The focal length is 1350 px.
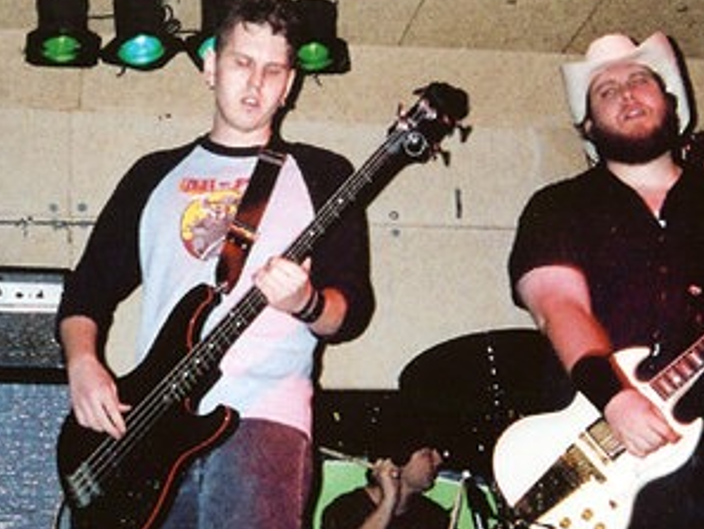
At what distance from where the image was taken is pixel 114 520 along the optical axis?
2820 mm

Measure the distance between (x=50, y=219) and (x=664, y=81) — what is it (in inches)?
126

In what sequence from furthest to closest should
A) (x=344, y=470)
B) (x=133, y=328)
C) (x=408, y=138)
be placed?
1. (x=133, y=328)
2. (x=344, y=470)
3. (x=408, y=138)

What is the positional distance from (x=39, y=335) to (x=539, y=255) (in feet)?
5.17

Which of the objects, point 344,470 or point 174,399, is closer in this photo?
point 174,399

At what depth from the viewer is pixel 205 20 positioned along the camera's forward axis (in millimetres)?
5759

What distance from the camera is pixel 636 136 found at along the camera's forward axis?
129 inches

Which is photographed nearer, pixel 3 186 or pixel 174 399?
pixel 174 399

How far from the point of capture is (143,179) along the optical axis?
10.7ft

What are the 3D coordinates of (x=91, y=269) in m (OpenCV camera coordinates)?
(-0.61, 0.01, 3.16)

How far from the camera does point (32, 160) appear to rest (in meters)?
6.21

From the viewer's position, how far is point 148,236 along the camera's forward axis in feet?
10.4

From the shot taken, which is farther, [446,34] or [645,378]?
[446,34]

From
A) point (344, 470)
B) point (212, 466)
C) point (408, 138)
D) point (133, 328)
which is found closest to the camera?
point (212, 466)

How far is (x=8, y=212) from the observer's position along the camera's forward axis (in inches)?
240

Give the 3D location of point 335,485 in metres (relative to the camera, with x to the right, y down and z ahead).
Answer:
(-0.06, 0.79, 4.84)

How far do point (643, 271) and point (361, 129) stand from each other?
369 centimetres

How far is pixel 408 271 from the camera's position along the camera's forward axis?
6389 mm

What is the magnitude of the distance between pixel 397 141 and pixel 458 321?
325 cm

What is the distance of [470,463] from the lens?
14.3 ft

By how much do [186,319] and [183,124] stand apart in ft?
11.8

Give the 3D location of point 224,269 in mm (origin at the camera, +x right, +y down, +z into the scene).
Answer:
(-281, 11, 2965)

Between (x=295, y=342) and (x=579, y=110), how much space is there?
1.49 metres
